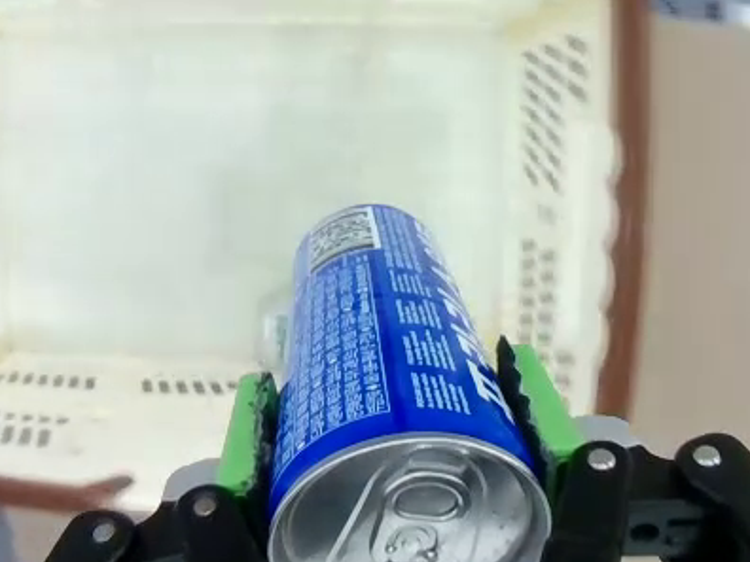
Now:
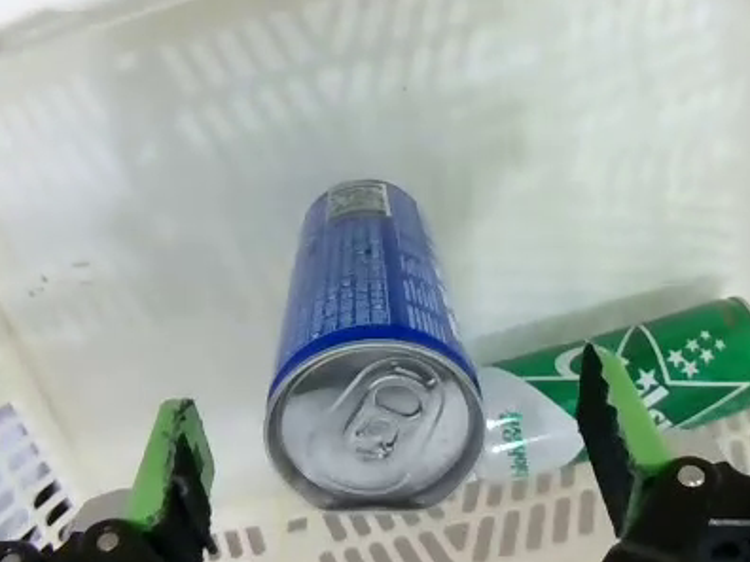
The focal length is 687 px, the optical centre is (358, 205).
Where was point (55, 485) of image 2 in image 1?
out of view
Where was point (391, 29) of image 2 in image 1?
[276, 71]
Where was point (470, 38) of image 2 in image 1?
[318, 87]
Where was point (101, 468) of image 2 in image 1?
[19, 303]
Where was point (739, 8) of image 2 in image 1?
[488, 107]
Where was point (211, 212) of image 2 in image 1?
[149, 146]
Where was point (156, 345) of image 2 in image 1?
[88, 221]
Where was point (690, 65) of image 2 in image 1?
[448, 134]
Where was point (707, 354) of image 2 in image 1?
hidden
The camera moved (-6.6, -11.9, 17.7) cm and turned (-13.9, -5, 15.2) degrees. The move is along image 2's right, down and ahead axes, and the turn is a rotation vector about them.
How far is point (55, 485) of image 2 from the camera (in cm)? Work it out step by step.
Match in image 1: out of view, so can't triangulate
Estimated depth ≈ 29.4 cm
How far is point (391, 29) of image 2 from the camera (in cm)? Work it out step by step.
Match in image 1: (276, 71)
Lens distortion: small
With the camera's turn undone = (276, 71) rotated by (13.9, 5, -15.2) degrees = (275, -89)
Shift in y = -89 - 29 = -118 px
Pixels from centre = -89 - 205 = -294 px
Depth = (focal length × move down - pixels from centre × move ahead) / shift = (687 × (-11.9) - (-294) × 17.7) / (-118) = (-8175.3 - (-5203.8)) / (-118) = -2971.5 / (-118) = 25.2 cm
